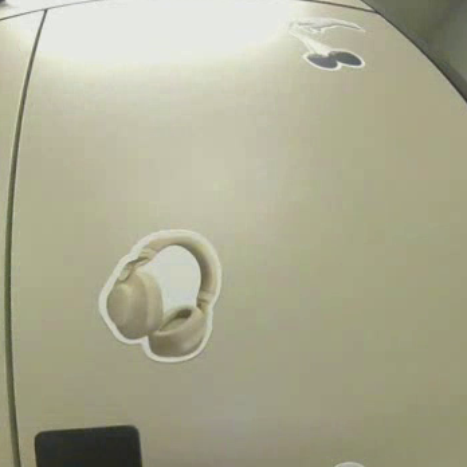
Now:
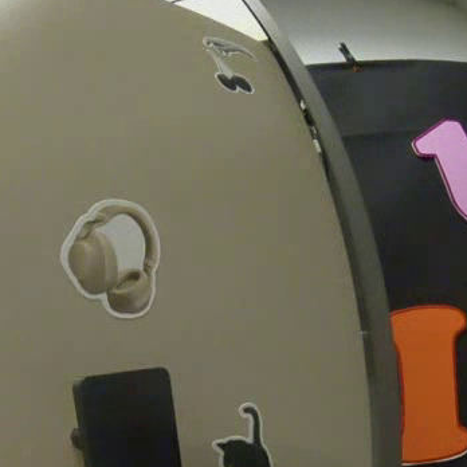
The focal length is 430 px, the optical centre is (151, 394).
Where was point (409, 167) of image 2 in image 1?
hidden
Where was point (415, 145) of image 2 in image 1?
hidden
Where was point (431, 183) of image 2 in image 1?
hidden
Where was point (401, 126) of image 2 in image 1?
hidden
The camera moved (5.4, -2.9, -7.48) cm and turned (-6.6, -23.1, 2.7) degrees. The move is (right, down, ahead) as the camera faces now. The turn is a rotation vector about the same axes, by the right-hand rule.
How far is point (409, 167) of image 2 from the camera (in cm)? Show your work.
Match in image 1: hidden, so can't triangulate
Depth by eye ≈ 55.6 cm
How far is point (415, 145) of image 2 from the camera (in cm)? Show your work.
Match in image 1: hidden, so can't triangulate
Depth by eye ≈ 54.0 cm
